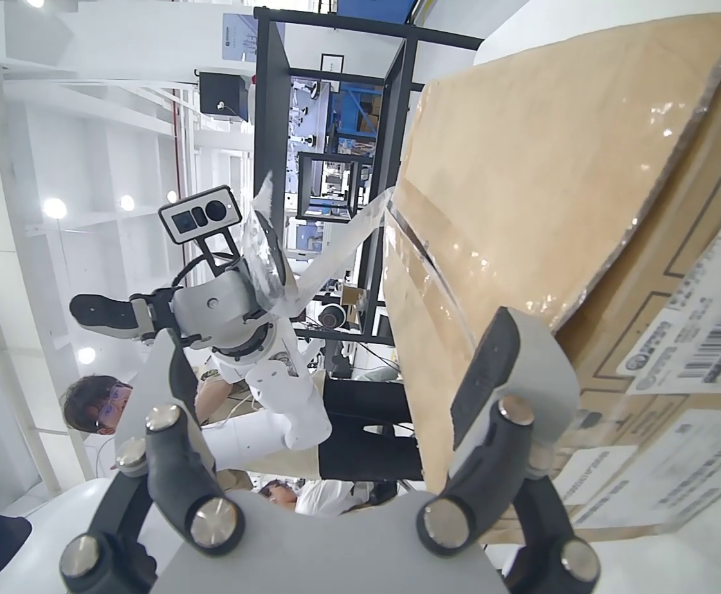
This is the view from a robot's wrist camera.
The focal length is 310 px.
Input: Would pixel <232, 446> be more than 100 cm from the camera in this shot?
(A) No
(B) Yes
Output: A
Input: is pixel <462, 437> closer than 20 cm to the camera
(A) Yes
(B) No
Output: A
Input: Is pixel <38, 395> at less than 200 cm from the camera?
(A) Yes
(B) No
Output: B
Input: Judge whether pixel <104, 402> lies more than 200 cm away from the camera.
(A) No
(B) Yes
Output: A
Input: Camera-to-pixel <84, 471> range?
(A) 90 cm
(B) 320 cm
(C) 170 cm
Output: B
